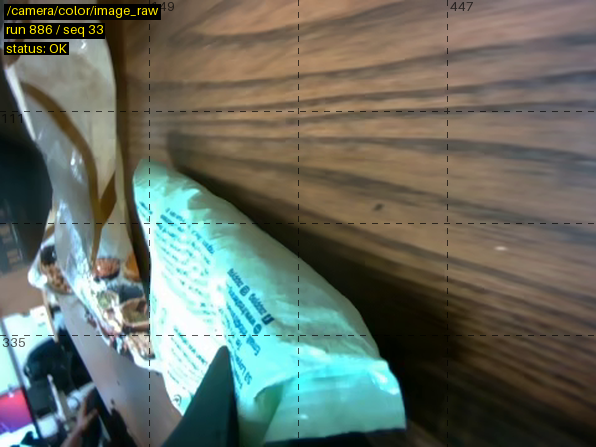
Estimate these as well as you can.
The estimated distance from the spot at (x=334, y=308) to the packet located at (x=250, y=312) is 0.017 metres.
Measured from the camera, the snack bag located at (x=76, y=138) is 0.171 metres away.
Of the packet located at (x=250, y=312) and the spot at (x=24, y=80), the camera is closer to the packet located at (x=250, y=312).
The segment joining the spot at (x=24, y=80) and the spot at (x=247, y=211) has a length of 0.130 metres.
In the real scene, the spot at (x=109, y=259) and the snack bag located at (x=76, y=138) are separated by 0.061 metres, point to point.
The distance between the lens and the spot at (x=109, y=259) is 0.198 metres.
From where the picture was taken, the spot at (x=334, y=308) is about 0.079 metres away.
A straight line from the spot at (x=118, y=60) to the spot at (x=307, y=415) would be 0.172 metres long.
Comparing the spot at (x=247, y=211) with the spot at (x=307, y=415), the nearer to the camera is the spot at (x=307, y=415).
